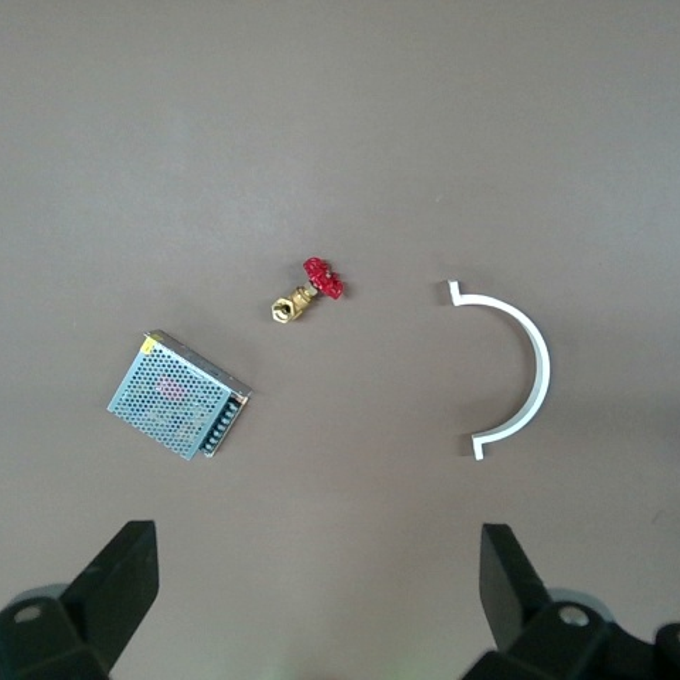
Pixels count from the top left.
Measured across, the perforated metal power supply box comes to 12.7 cm.
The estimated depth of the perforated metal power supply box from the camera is 60.5 cm.
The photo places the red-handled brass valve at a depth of 56.7 cm.
